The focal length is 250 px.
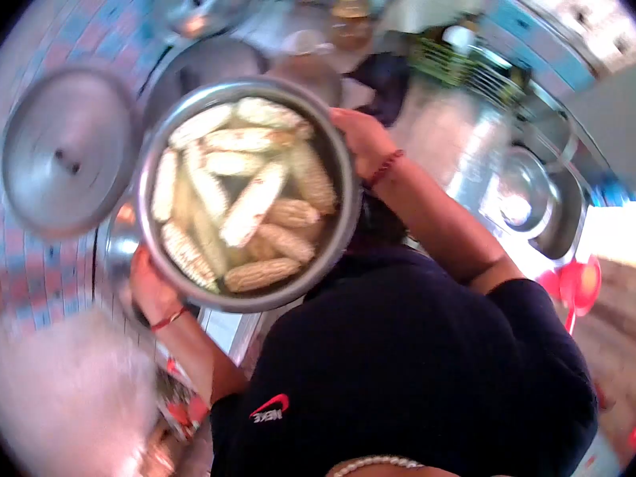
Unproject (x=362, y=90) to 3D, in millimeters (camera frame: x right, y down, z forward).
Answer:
(111, -380, 539)

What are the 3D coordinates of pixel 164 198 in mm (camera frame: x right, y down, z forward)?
(-265, -69, 357)

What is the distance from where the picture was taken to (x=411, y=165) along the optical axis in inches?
10.80

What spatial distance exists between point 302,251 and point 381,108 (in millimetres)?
429

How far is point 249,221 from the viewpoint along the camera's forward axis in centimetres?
35.3

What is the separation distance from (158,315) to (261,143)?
0.310 metres

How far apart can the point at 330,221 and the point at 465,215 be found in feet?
0.678

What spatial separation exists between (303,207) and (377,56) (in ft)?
1.752

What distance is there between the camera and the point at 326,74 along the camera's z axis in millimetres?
517

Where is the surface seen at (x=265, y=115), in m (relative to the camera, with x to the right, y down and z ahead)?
(-0.086, -0.198, 0.353)

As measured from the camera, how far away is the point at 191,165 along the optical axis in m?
0.357

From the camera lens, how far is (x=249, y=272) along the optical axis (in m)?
0.370

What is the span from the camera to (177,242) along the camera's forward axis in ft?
1.190

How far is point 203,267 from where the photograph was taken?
14.42 inches

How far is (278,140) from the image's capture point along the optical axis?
0.361m

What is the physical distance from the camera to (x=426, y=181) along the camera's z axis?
0.274 m
